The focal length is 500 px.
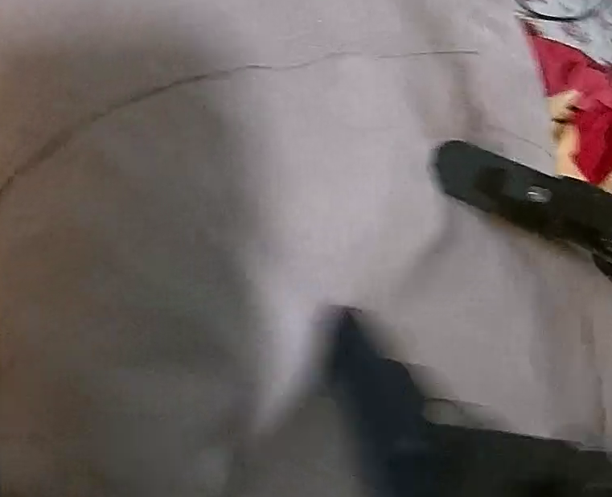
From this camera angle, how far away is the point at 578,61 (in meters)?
0.365

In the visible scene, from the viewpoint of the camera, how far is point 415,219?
0.135 m

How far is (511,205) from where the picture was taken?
146mm

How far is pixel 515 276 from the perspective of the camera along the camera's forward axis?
5.78 inches

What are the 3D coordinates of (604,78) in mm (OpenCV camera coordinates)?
(276, -136, 367)

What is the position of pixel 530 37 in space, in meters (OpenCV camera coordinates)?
(0.201, -0.168, 0.365)

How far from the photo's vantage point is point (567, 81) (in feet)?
1.134

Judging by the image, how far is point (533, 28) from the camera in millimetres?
381

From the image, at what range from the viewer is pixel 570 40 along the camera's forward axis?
392 mm

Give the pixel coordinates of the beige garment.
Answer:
(220, 161)

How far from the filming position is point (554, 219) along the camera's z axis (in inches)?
5.49
